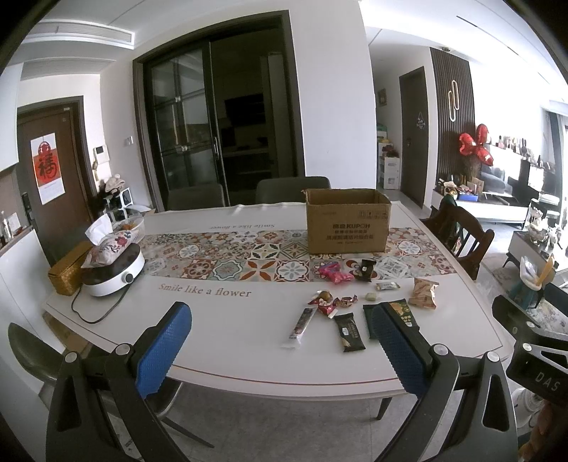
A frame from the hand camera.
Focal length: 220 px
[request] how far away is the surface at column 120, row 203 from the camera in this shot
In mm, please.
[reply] 1760
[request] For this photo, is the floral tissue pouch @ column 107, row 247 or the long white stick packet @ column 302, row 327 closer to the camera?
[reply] long white stick packet
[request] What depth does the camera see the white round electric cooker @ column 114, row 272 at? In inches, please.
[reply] 19.5
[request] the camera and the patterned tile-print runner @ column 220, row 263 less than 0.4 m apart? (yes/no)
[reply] No
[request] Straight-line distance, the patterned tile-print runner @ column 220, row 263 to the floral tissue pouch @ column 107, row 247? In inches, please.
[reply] 14.8
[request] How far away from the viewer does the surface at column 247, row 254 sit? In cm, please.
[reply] 65.1
